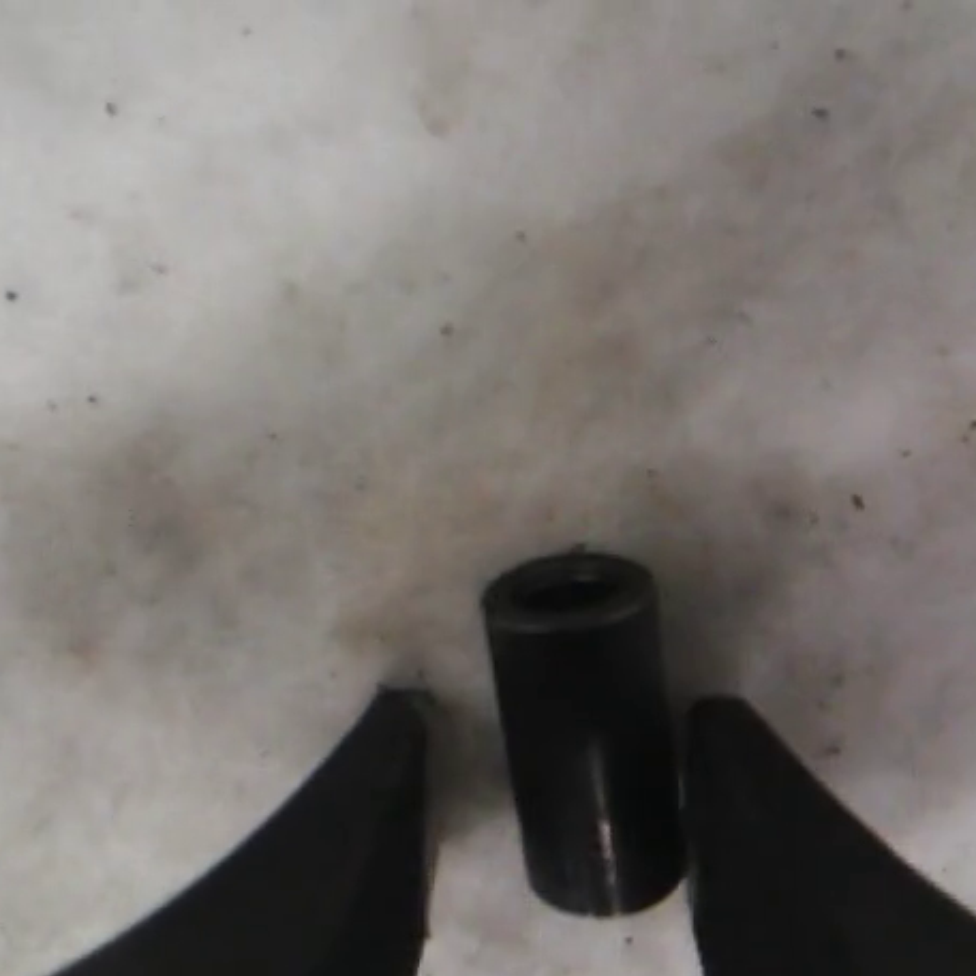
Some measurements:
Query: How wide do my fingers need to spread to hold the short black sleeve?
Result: 0.7 inches
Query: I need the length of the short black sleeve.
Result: 1.4 inches
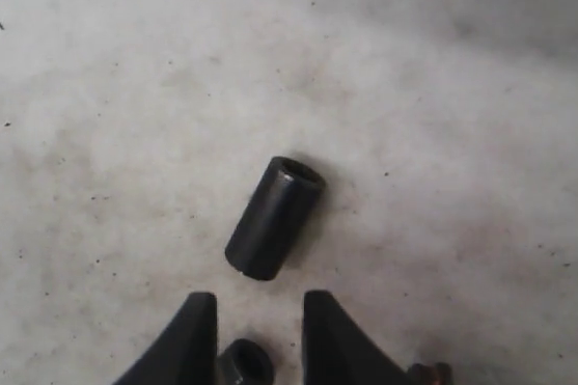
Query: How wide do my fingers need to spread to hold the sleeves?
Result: 0.7 inches
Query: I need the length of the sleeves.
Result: 1.5 inches
